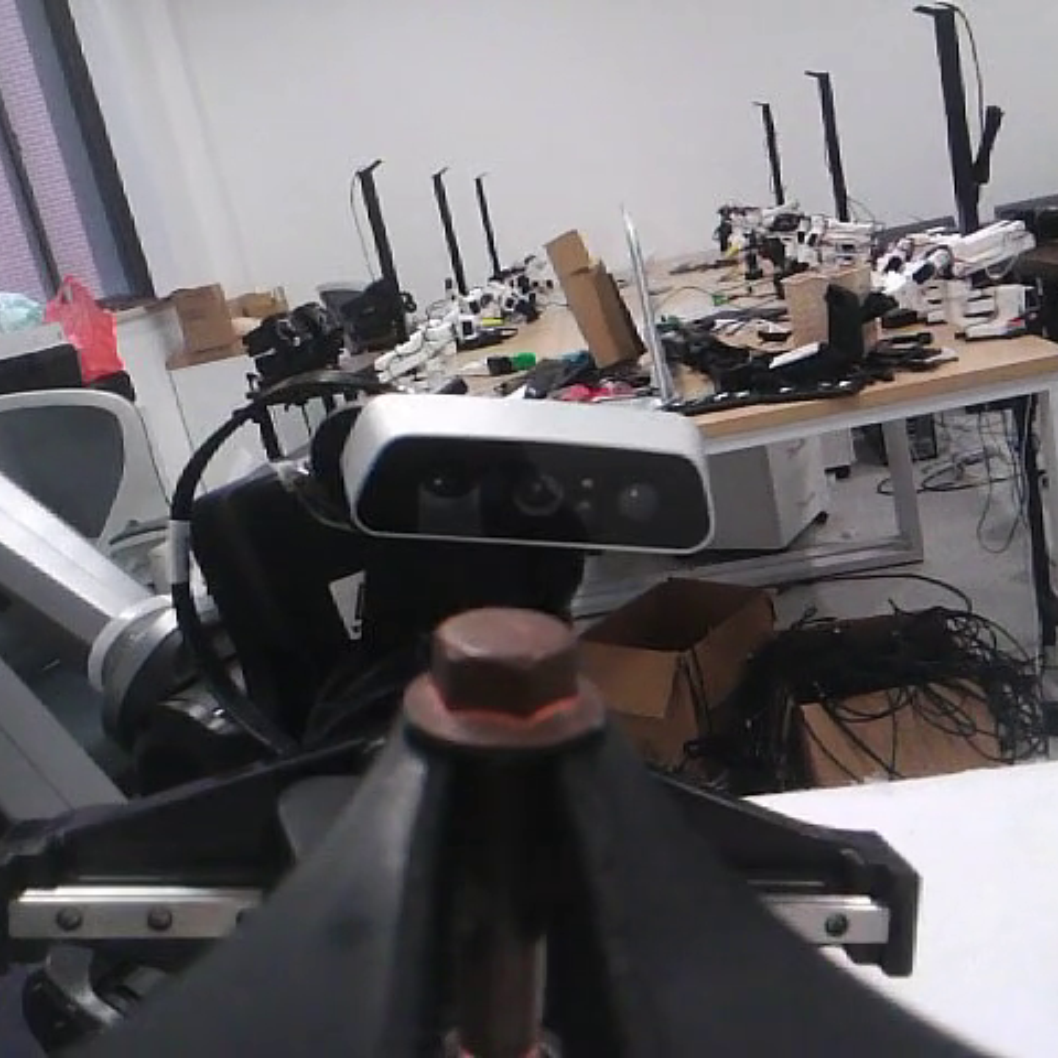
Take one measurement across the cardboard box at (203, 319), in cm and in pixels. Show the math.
Actual span ~ 26.0 cm
Edge pixels: (194, 290), (212, 349)
Span in the image = sqrt((212 - 194)**2 + (349 - 290)**2) = 62 px
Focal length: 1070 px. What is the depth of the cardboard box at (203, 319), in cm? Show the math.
Distance from the camera = focal length * actual span / span in the image = 1070 * 26.0 / 62 = 448.7 cm
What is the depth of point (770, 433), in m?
1.711
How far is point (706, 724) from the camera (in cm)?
206.5
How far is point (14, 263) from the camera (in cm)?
393.9
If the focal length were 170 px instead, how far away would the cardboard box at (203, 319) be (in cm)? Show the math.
Distance from the camera = focal length * actual span / span in the image = 170 * 26.0 / 62 = 71.3 cm
